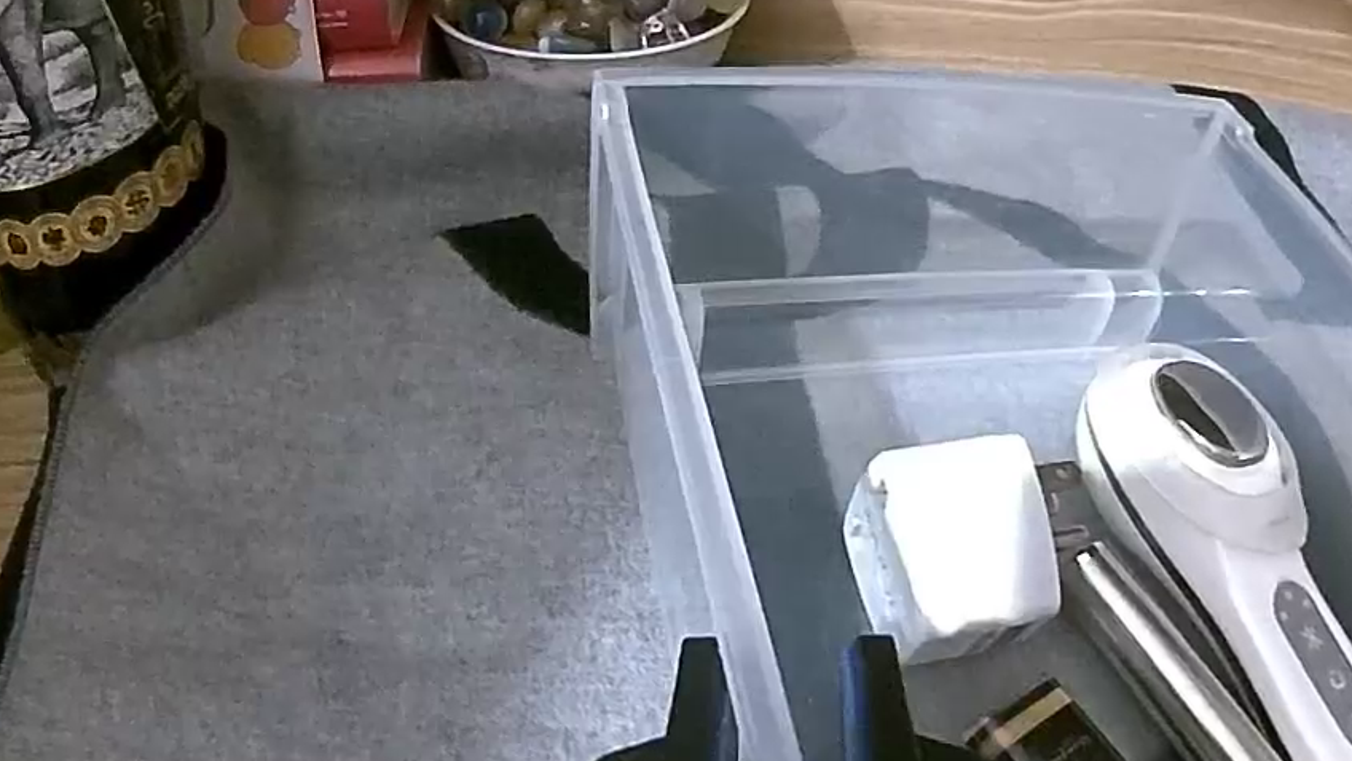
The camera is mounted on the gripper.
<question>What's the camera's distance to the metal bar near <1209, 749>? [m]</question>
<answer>0.172 m.</answer>
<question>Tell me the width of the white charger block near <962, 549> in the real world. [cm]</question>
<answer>3.7 cm.</answer>
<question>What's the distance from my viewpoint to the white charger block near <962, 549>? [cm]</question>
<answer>17.1 cm.</answer>
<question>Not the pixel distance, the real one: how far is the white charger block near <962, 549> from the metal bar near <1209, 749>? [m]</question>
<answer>0.066 m.</answer>
